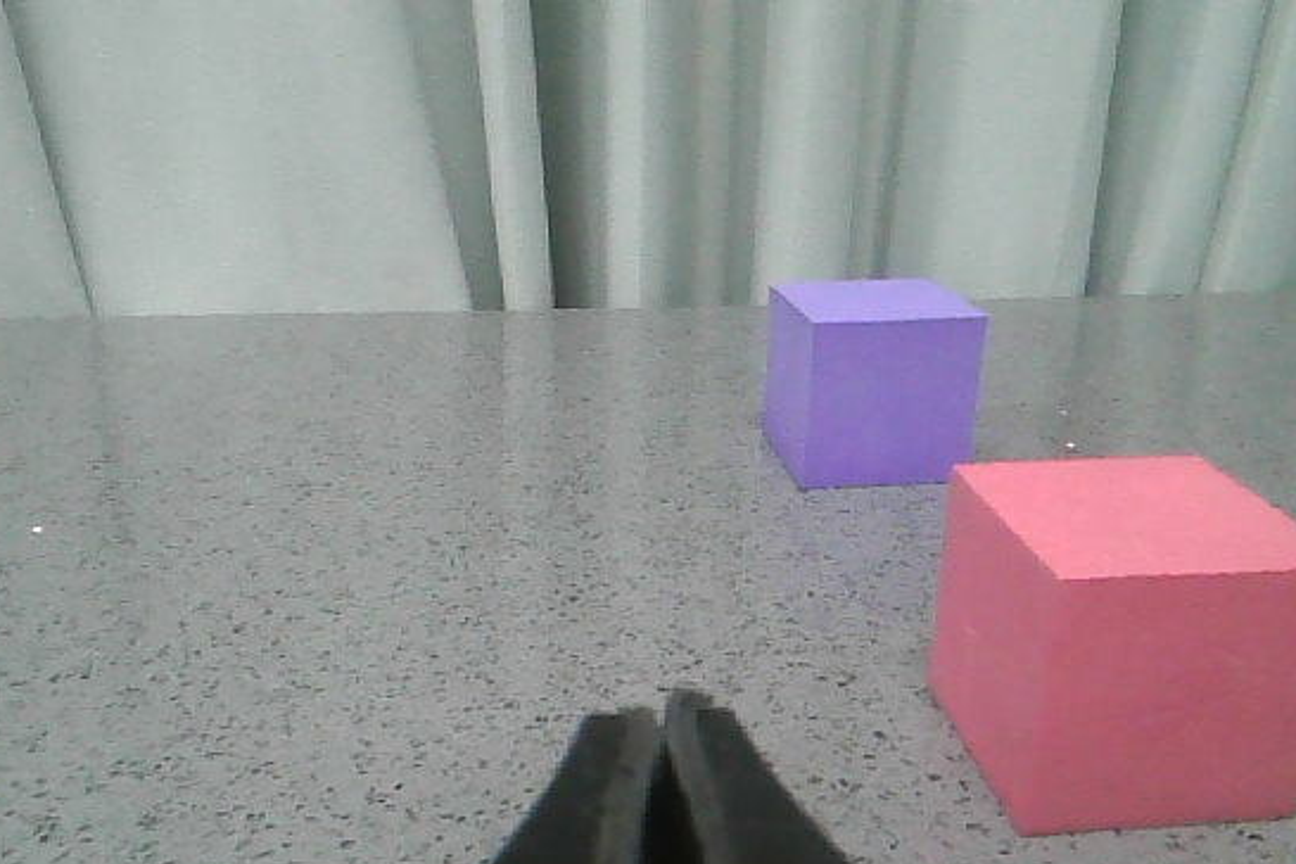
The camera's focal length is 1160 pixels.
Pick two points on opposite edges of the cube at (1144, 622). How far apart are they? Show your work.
True span: about 8.1 cm
Edges: (1140, 459), (1150, 825)
Apparent span = sqrt((1150 - 1140)^2 + (825 - 459)^2) = 366 px
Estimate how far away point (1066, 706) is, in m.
0.227
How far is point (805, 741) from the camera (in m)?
0.268
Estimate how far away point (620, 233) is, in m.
0.650
